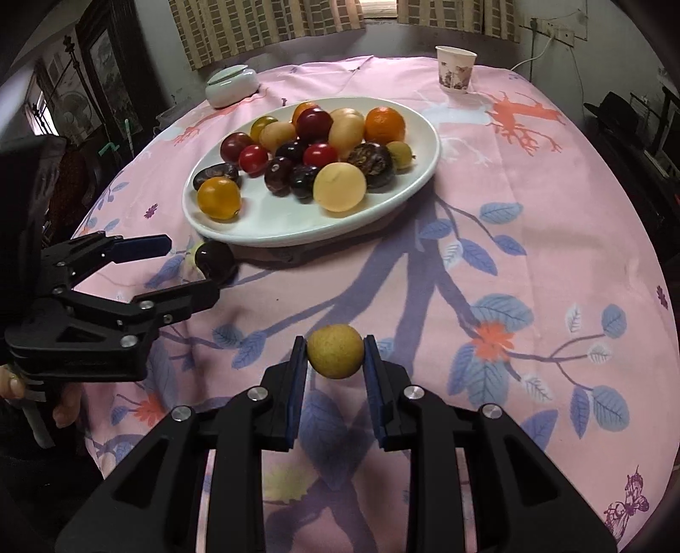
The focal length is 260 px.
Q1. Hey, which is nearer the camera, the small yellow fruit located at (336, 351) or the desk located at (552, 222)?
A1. small yellow fruit

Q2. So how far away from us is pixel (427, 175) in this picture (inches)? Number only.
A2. 6.6

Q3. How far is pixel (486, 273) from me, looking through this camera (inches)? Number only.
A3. 6.1

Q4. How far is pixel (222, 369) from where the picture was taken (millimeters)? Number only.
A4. 147

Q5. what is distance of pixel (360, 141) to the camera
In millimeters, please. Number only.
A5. 210

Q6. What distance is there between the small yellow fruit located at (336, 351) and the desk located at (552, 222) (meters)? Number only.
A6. 0.201

